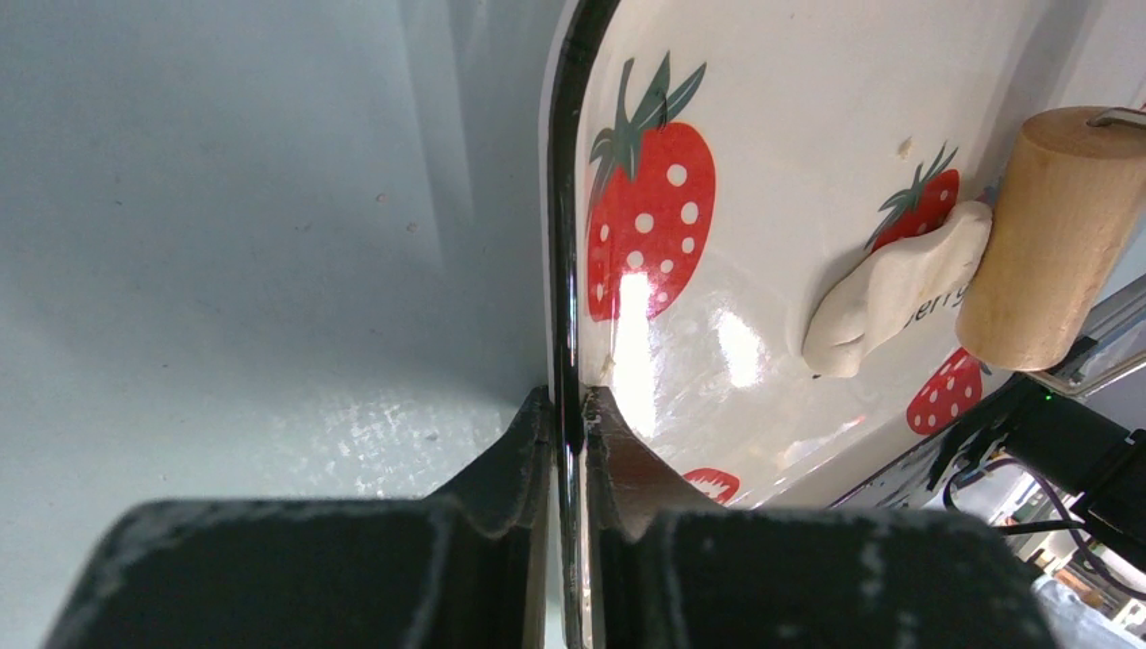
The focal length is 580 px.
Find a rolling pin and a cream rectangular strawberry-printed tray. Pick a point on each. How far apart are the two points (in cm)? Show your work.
Rolling pin: pixel (1072, 192), depth: about 19.0 cm
Cream rectangular strawberry-printed tray: pixel (793, 129), depth: about 14.4 cm
Gap across the image: about 11.0 cm
Depth gap = 19.0 - 14.4 = 4.6 cm
Total distance = sqrt(gap across the image^2 + depth gap^2) = sqrt(11.0^2 + 4.6^2) = 11.9 cm
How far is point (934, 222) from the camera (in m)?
0.216
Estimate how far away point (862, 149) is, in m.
0.165
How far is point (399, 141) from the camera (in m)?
0.096
